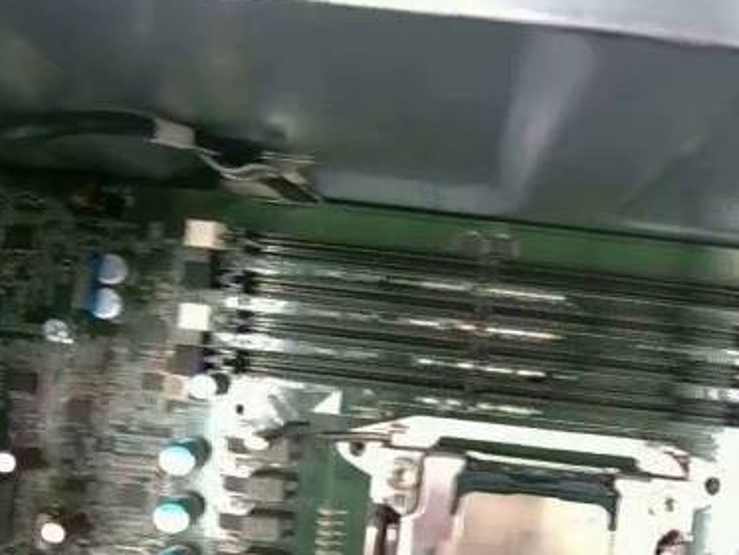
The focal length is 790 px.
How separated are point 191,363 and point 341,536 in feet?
0.196

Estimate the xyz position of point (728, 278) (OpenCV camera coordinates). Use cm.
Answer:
(9.4, 0.0, 19.8)

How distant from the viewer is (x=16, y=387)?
0.707 feet

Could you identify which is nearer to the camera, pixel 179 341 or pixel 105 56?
pixel 105 56

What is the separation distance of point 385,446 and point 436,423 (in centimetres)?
1.5

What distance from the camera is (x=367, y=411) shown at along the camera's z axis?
20.6 cm

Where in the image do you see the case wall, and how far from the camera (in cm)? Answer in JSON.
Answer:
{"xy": [518, 82], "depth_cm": 11.0}

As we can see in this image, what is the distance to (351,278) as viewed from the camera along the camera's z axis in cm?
20.8

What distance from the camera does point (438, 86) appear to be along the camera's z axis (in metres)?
0.119

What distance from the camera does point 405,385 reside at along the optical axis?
0.674 ft

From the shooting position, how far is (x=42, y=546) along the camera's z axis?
209 mm

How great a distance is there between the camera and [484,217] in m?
0.206

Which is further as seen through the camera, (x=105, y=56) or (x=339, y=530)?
(x=339, y=530)

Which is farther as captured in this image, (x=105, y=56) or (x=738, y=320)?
(x=738, y=320)

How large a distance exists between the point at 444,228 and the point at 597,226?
0.130 feet

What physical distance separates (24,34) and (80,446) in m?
0.124

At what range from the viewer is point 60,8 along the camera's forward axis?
0.367 ft

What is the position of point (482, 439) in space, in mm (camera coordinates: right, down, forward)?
(29, 42, 201)
